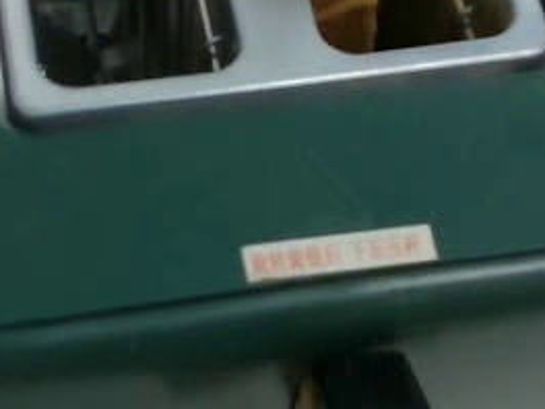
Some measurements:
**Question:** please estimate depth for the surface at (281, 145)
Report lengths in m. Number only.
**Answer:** 0.203

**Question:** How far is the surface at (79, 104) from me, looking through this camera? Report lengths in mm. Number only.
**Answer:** 201

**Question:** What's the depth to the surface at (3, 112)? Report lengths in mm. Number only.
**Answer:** 201

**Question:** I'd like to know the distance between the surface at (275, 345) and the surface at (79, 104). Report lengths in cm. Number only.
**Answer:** 5.0

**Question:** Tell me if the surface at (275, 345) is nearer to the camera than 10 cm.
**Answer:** nope

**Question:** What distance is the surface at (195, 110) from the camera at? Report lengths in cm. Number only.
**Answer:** 20.4

